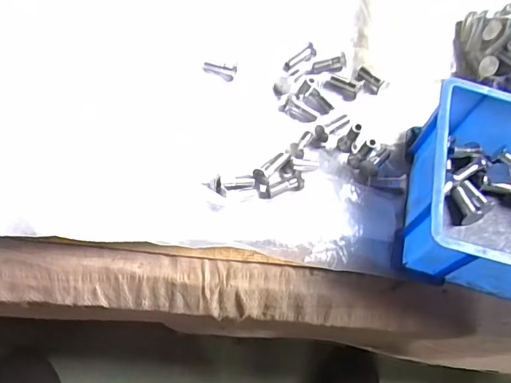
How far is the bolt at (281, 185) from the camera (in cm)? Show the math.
Edge pixels: (258, 193), (304, 180)
Actual size ≈ 4.4 cm
Size in pixels = √((304 - 258)² + (193 - 180)²) = 48 px
Focal length ≈ 440 px
Distance from the camera = focal length × actual size / size in pixels = 440 × 4.4 / 48 = 40.3 cm
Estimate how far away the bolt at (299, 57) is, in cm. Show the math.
Edge pixels: (284, 71), (314, 46)
Actual size ≈ 4.1 cm
Size in pixels = √((314 - 284)² + (71 - 46)²) = 39 px
Distance from the camera = focal length × actual size / size in pixels = 440 × 4.1 / 39 = 46.3 cm
